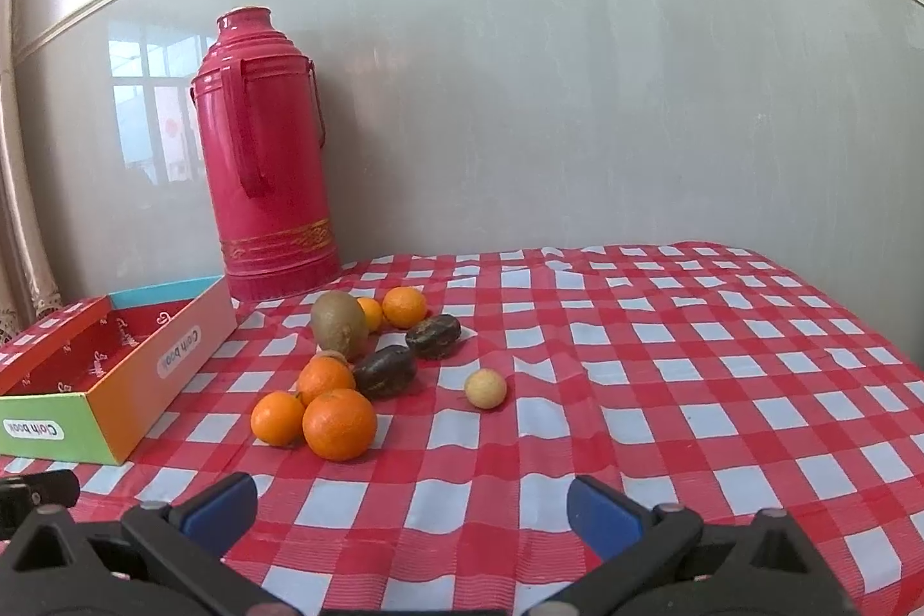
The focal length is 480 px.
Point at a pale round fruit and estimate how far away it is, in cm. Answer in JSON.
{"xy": [485, 388], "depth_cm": 28.8}
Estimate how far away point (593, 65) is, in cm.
50.4
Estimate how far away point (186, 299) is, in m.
0.47
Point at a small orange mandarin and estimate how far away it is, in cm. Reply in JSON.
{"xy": [278, 415], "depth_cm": 27.7}
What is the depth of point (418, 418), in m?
0.30
